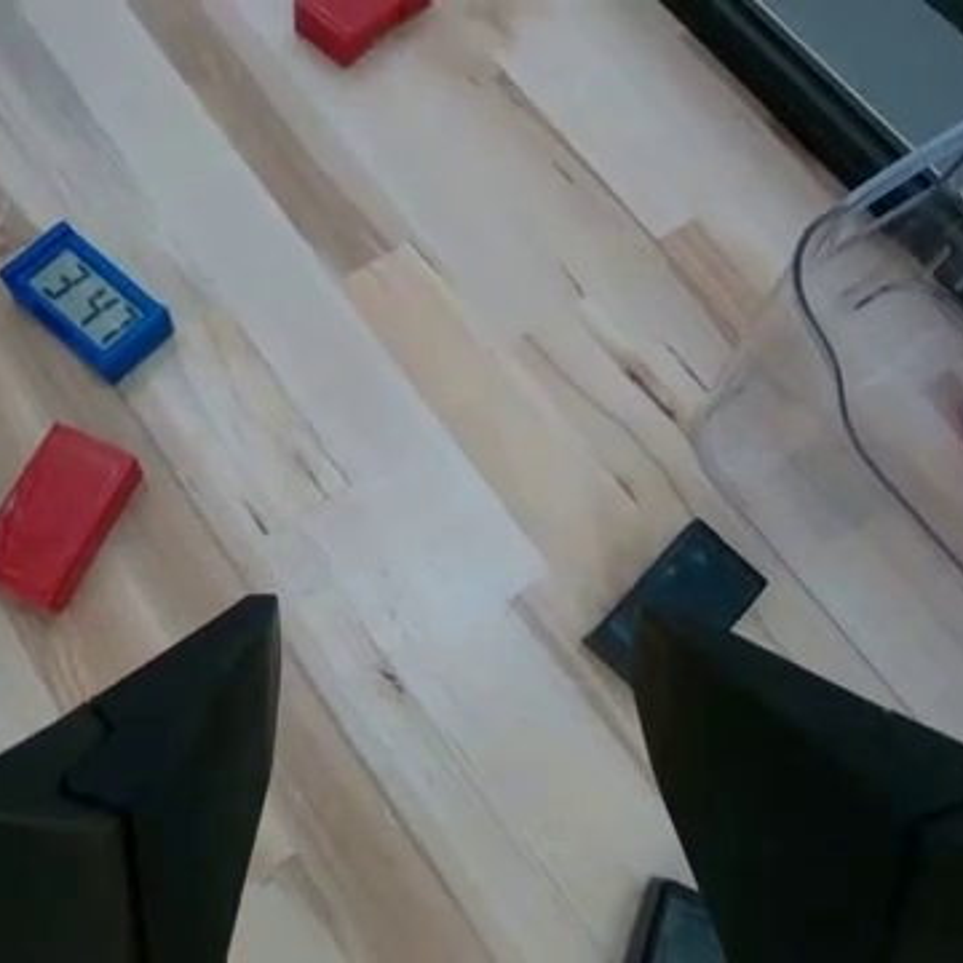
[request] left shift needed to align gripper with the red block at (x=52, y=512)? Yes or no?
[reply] yes
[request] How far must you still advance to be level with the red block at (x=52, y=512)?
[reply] Estimated 189 mm.
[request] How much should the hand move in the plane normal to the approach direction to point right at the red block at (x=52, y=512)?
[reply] Go 126 mm to the left and 61 mm down.
